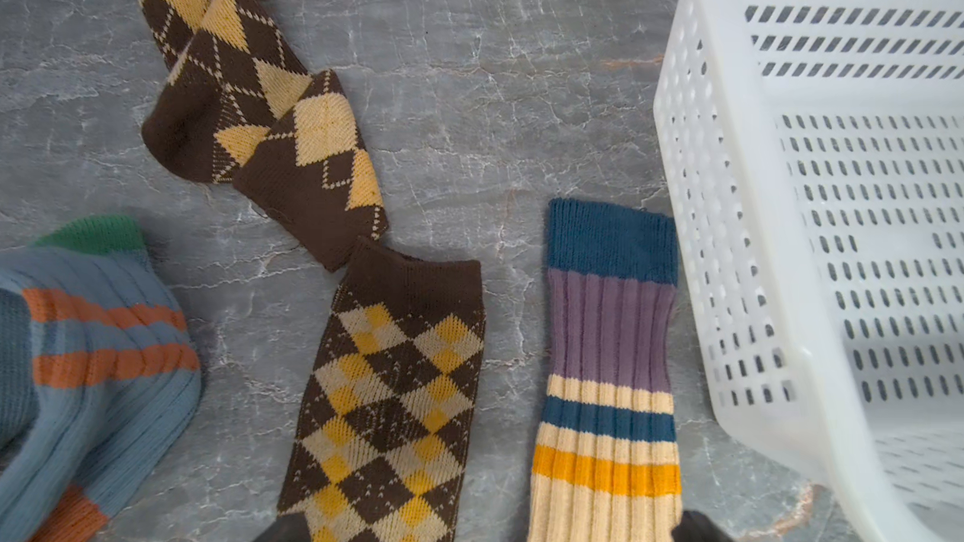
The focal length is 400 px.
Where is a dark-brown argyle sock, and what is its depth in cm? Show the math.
Location: (376, 468)
Edge pixels: (292, 452), (464, 465)
Apparent size = √((464 − 292)² + (465 − 452)²) = 172 px
True size ≈ 7.7 cm
Distance from the camera = focal length × true size / apparent size = 400 × 7.7 / 172 = 17.9 cm
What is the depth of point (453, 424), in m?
0.19
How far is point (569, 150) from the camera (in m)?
0.24
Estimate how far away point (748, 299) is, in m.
0.16
